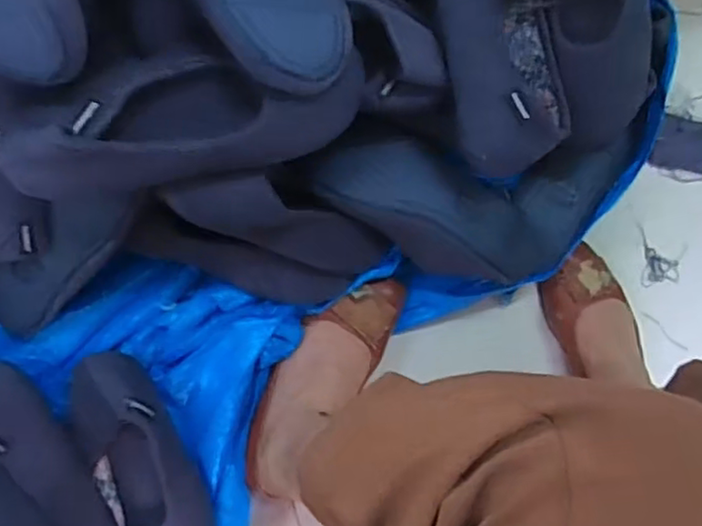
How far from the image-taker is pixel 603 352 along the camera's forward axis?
0.679 metres

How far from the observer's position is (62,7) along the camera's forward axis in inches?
14.79

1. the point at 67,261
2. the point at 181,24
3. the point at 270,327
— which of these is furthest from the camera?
the point at 270,327

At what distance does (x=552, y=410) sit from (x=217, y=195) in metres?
0.299

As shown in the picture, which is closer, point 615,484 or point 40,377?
point 615,484

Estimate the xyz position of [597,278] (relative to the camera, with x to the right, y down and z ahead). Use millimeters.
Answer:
(265, 16, 692)

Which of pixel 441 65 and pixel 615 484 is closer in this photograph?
pixel 615 484

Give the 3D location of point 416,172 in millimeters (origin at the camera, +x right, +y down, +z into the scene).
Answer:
(60, -83, 588)

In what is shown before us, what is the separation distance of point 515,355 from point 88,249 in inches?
17.46

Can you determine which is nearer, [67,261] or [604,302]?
[67,261]

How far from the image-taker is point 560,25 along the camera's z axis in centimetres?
55.8

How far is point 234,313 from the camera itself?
24.93 inches

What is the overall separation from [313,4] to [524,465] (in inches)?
13.40

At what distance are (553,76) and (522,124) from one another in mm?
60

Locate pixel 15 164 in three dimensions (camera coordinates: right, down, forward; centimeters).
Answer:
(-22.0, -6.5, 42.3)

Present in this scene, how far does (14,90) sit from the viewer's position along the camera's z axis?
1.445ft

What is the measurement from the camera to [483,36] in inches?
20.58

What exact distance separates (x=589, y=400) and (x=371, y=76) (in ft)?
1.068

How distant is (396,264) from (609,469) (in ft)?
1.290

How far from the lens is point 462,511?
312 millimetres

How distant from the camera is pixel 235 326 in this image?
60.2 cm

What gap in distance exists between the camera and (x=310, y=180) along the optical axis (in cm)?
57.3

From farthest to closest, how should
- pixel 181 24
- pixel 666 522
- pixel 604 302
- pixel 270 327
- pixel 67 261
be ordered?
1. pixel 604 302
2. pixel 270 327
3. pixel 67 261
4. pixel 181 24
5. pixel 666 522
